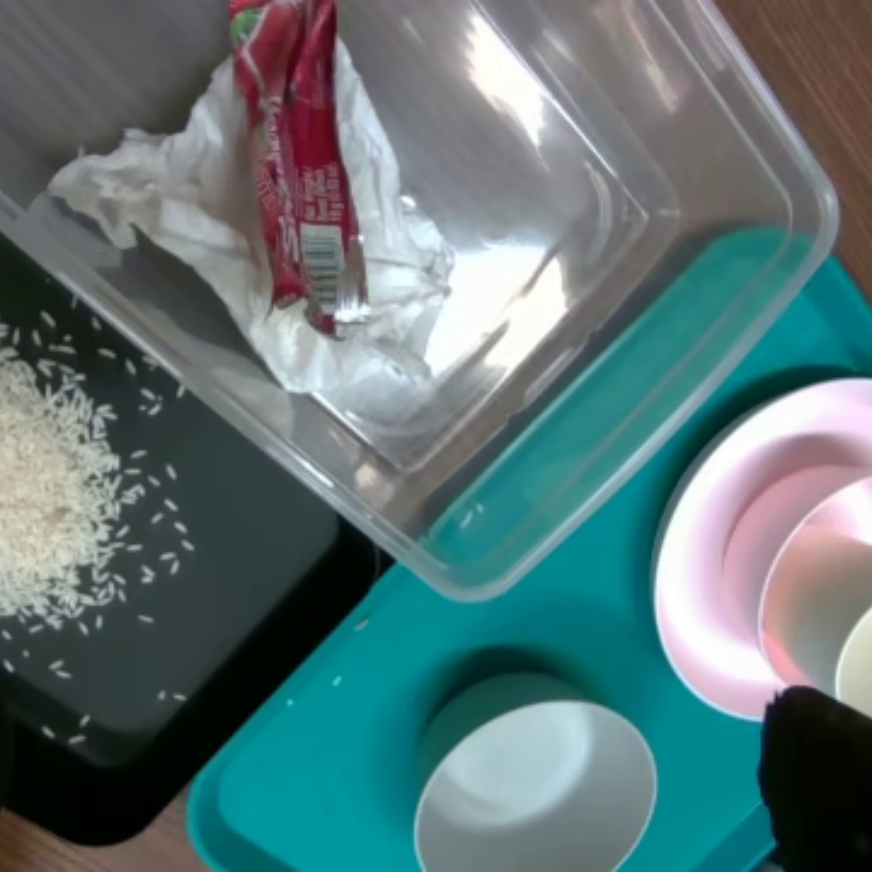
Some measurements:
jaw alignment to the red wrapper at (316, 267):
left 0.026 meters, up 0.003 meters
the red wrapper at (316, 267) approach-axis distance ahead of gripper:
0.207 meters
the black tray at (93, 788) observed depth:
0.359 meters
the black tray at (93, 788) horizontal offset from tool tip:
left 0.136 meters
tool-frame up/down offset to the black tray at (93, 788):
down 0.230 meters
